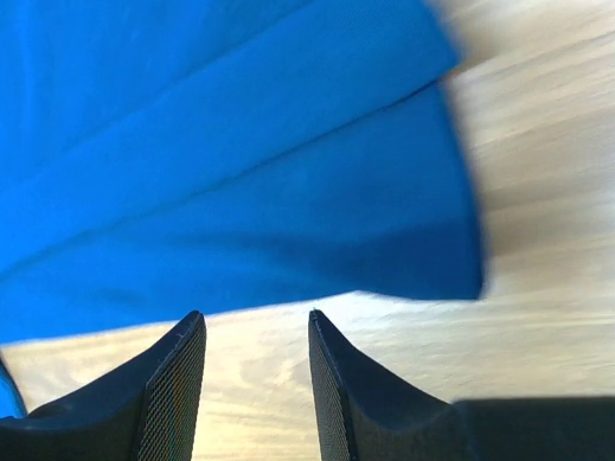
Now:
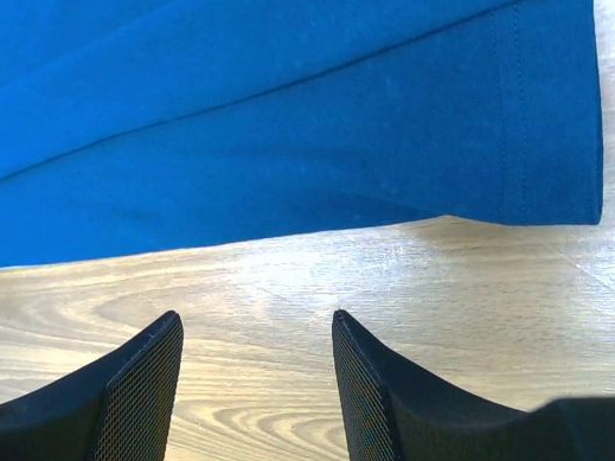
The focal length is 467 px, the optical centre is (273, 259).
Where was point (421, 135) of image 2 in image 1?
[336, 220]
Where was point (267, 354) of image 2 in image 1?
[247, 412]
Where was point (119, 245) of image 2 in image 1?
[112, 321]
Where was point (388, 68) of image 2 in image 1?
[298, 164]
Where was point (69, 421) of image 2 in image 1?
on the gripper
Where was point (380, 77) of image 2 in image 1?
[294, 172]
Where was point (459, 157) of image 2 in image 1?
[370, 237]
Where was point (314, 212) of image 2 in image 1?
[262, 288]
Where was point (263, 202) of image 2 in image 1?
[220, 280]
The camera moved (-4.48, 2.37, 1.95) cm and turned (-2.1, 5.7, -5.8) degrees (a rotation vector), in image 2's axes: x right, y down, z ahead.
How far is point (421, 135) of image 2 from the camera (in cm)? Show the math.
Match in image 1: (336, 220)
Lens distortion: small
Corrected for the turn = (336, 220) rotated by (2.1, -5.7, 5.8) degrees = (294, 207)
Shift in x = 294 - 421 = -127 px
Pixels from centre = 294 - 273 = 21 px
Depth = (focal length * move right - pixels from centre * move ahead) / shift = (467 * (-4.48) - 21 * 1.95) / (-127) = (-2092.16 - 40.95) / (-127) = -2133.11 / (-127) = 16.8 cm
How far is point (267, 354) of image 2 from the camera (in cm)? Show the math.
Match in image 1: (247, 412)
Lens distortion: small
Corrected for the turn = (247, 412) rotated by (2.1, -5.7, 5.8) degrees = (186, 389)
Shift in x = 186 - 267 = -81 px
Pixels from centre = 186 - 273 = -87 px
Depth = (focal length * move right - pixels from centre * move ahead) / shift = (467 * (-4.48) - (-87) * 1.95) / (-81) = (-2092.16 - (-169.65)) / (-81) = -1922.51 / (-81) = 23.7 cm
